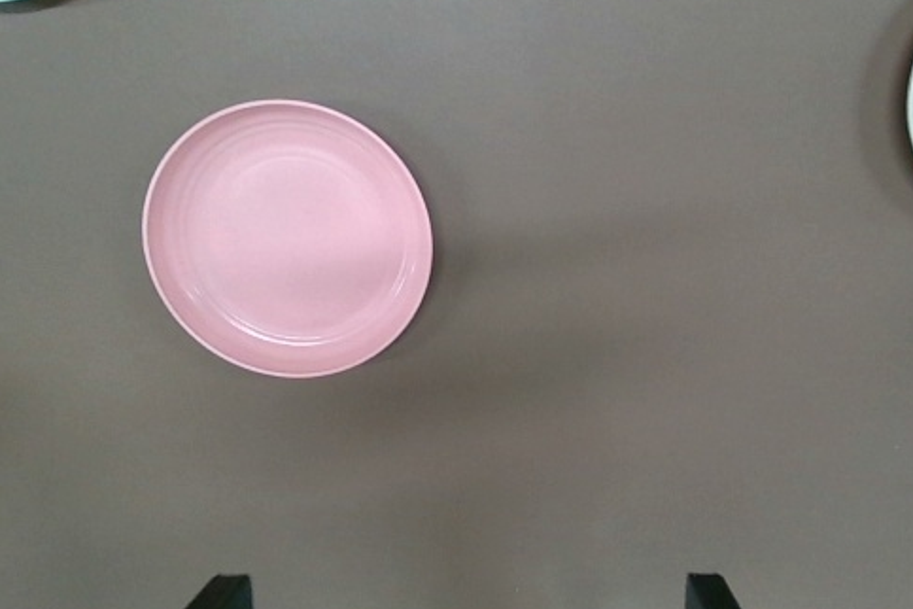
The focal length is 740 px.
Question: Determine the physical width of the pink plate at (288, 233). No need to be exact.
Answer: approximately 20 centimeters

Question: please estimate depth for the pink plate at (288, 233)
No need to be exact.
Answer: approximately 53 centimeters

